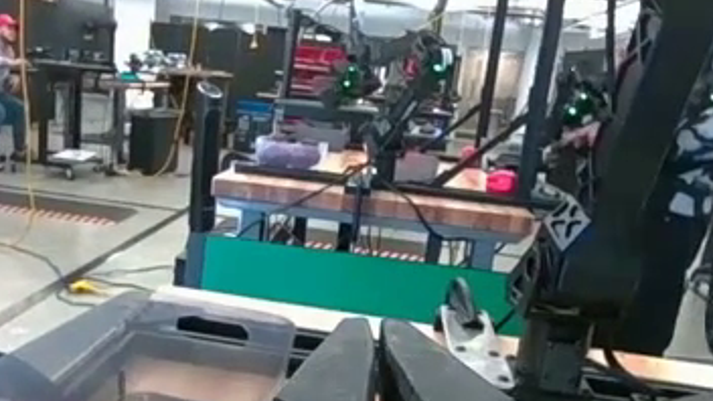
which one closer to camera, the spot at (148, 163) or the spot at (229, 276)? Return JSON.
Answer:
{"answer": "spot at (229, 276)"}
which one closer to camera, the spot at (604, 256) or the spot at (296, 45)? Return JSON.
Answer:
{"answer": "spot at (604, 256)"}
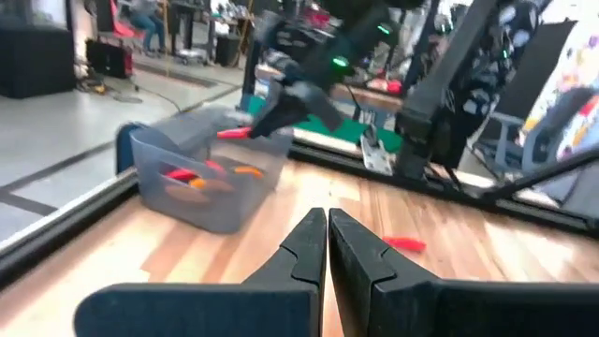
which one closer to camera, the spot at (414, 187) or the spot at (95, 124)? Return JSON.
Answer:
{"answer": "spot at (414, 187)"}
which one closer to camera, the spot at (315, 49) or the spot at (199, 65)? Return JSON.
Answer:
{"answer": "spot at (315, 49)"}
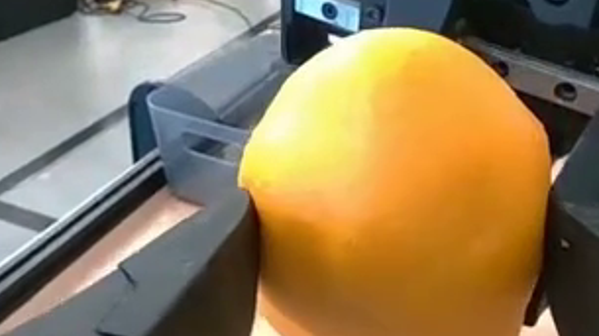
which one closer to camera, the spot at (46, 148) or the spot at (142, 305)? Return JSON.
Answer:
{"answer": "spot at (142, 305)"}
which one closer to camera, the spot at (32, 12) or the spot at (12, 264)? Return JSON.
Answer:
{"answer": "spot at (12, 264)"}
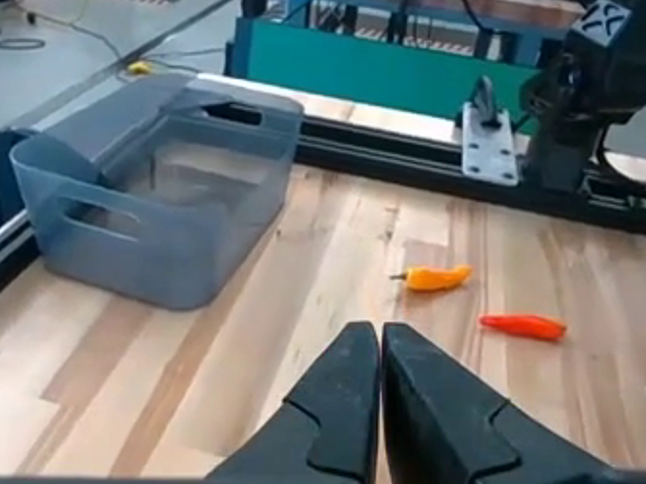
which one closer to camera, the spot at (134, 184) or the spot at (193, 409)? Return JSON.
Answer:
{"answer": "spot at (193, 409)"}
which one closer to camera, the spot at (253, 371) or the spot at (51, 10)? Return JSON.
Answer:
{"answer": "spot at (253, 371)"}
